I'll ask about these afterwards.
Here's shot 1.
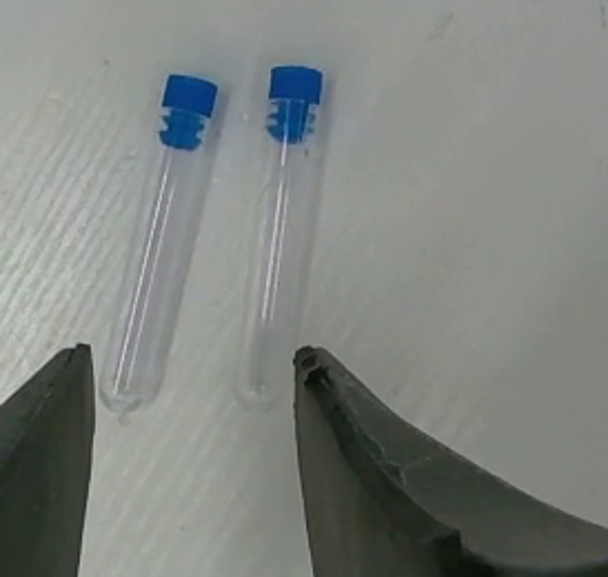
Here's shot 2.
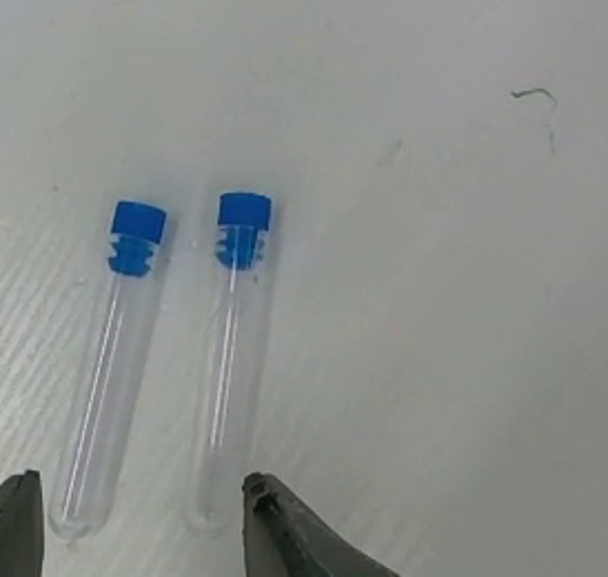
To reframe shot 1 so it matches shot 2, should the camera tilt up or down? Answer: up
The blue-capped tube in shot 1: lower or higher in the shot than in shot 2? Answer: higher
